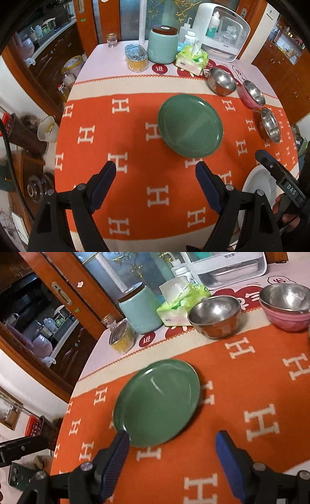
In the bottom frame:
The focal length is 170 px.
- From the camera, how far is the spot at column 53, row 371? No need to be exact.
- About 120 centimetres
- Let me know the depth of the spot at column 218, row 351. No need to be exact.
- About 30 centimetres
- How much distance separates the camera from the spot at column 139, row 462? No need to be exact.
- About 25 centimetres
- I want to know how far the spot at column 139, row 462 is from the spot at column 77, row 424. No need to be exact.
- About 25 centimetres
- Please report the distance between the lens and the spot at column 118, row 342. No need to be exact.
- About 47 centimetres
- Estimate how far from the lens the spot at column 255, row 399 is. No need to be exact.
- About 21 centimetres
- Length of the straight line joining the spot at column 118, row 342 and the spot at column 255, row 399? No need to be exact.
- About 38 centimetres
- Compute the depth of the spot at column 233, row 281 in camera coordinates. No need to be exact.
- About 44 centimetres
